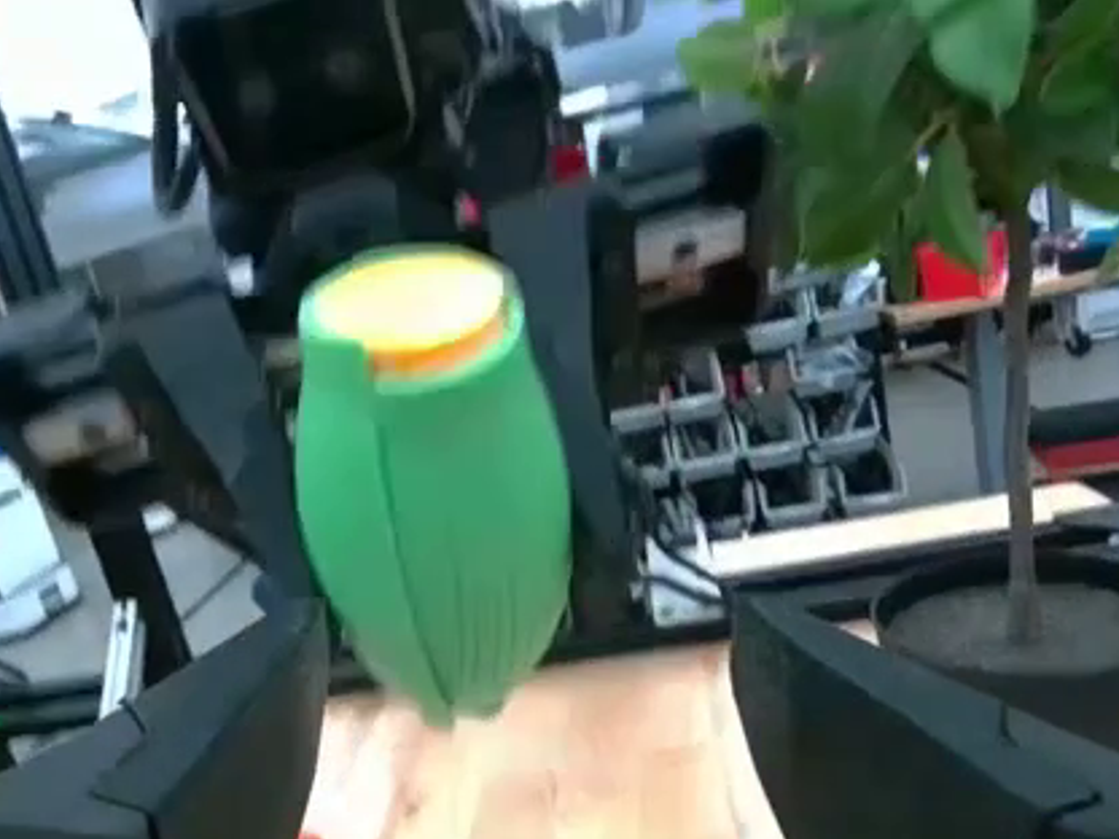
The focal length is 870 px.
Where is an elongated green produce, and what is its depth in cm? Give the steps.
Pixel: (429, 450)
Edge pixels: (301, 510), (562, 457)
Size in the image = sqrt((562 - 301)^2 + (510 - 457)^2) = 266 px
Actual size: about 3.9 cm
Distance from the camera = focal length * actual size / size in the image = 870 * 3.9 / 266 = 12.8 cm
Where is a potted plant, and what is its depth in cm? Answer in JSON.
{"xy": [902, 79], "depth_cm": 23.9}
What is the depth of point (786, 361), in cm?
206.0
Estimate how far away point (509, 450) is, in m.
0.121
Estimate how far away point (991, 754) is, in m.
0.064
